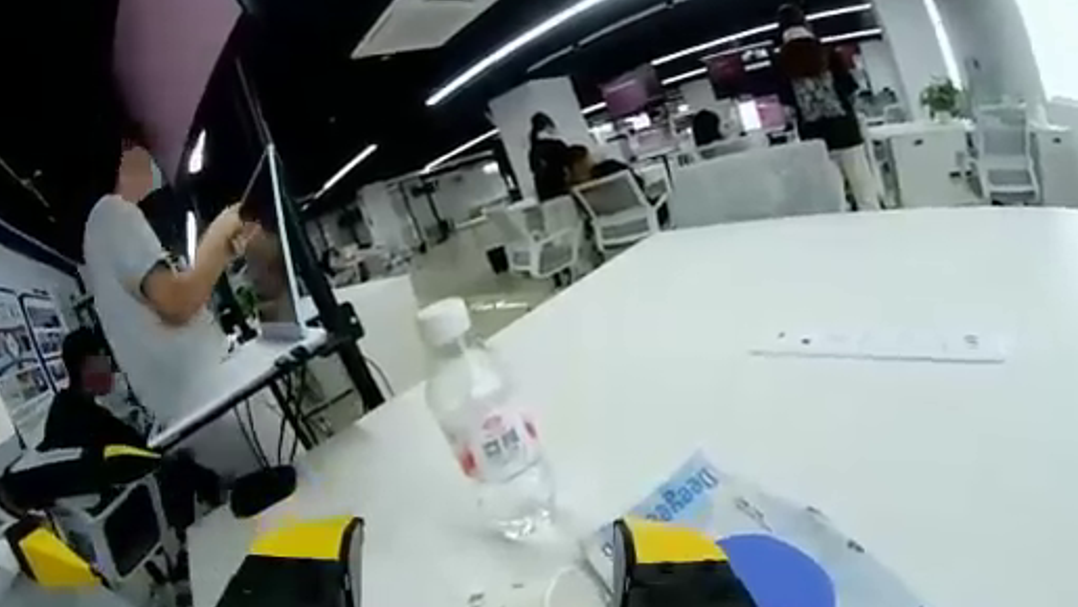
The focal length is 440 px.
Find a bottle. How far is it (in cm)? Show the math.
Location: (488, 428)
Opposite edges: (446, 436), (516, 402)
Span in the image = √((516 - 446)² + (436 - 402)²) = 78 px
Actual span ≈ 4.9 cm
Depth = focal length × actual span / span in the image = 440 × 4.9 / 78 = 27.6 cm
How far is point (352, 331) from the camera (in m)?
0.681
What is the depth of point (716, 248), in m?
0.771
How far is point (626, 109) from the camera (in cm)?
322.3
